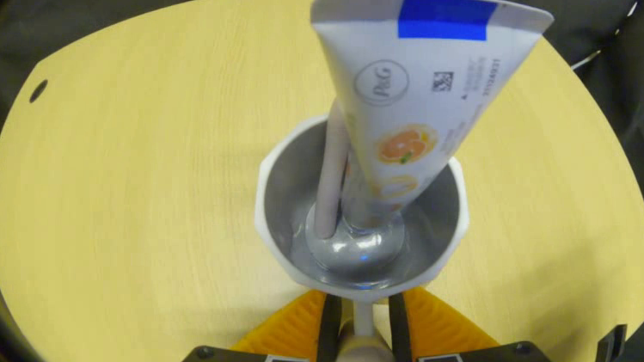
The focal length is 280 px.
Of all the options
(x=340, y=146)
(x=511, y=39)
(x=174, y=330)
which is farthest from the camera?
(x=174, y=330)

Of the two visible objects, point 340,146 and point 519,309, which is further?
point 519,309

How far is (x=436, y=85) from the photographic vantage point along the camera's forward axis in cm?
4.9

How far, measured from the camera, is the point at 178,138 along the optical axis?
253 mm

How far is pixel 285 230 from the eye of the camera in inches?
4.87

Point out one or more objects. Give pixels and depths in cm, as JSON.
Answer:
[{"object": "cup", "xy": [364, 253], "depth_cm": 14.6}]

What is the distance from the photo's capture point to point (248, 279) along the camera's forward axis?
205mm

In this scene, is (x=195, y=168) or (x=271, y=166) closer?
(x=271, y=166)

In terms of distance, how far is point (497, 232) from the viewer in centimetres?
21.7

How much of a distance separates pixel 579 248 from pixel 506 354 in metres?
0.281

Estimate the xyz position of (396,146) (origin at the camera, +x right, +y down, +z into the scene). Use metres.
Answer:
(0.019, -0.010, 0.068)

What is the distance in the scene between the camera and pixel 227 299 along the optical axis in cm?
19.9

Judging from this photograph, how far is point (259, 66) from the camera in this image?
28.5 cm

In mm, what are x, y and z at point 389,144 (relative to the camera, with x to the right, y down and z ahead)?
(17, -11, 68)

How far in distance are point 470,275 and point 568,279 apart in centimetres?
14.2

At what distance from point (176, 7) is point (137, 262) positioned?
1.520 feet

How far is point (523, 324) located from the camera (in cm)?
18.1

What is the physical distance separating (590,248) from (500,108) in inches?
9.26
